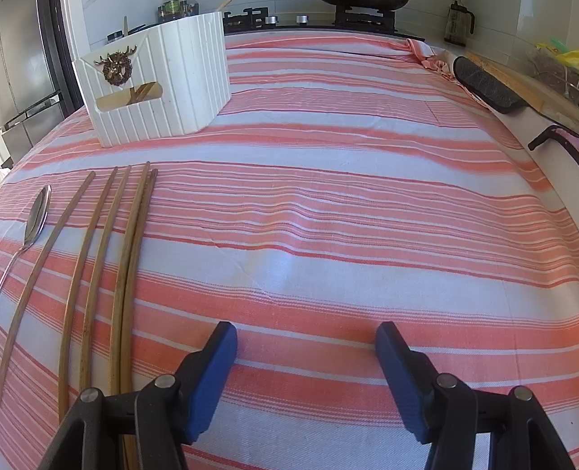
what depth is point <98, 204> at 19.4 centimetres
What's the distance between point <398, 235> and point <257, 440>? 13.2 centimetres
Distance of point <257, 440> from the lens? 8.7 centimetres
